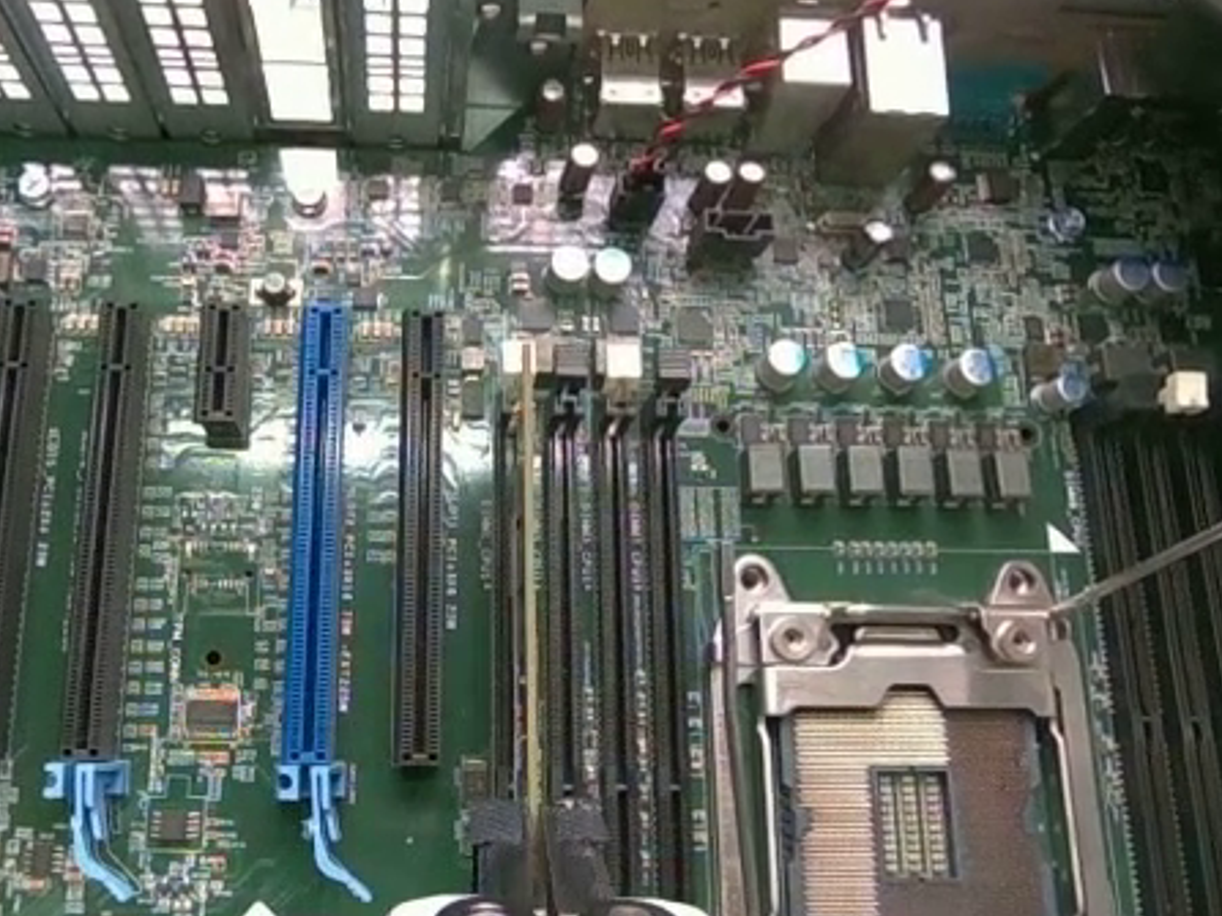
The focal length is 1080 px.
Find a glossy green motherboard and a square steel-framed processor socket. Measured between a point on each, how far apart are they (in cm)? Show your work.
Glossy green motherboard: pixel (209, 745), depth ~ 20.4 cm
Square steel-framed processor socket: pixel (911, 802), depth ~ 20.5 cm
Offset across the image ~ 13.5 cm
Depth offset = 20.5 - 20.4 = 0.1 cm
Distance = sqrt(offset across the image**2 + depth offset**2) = sqrt(13.5**2 + 0.1**2) = 13.5 cm
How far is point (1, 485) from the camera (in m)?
0.210
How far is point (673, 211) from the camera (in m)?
0.239
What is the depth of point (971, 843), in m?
0.204
